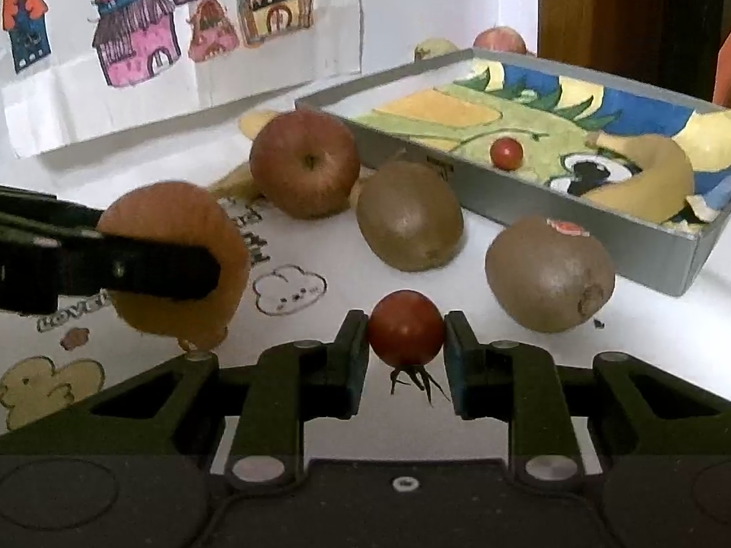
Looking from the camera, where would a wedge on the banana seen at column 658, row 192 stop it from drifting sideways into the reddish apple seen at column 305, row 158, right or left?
Left.
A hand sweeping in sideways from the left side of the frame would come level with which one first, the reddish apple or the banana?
The reddish apple.
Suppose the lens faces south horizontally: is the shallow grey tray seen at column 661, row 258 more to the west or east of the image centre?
West.
